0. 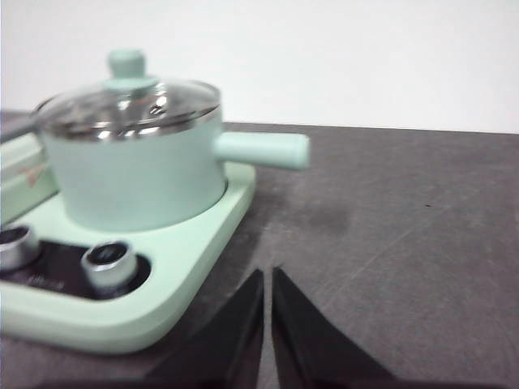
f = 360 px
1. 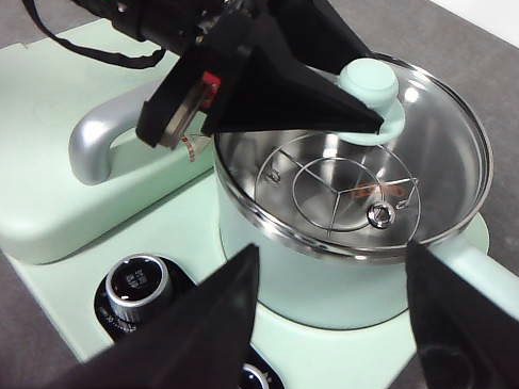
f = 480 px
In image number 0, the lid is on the left.
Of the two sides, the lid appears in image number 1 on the right.
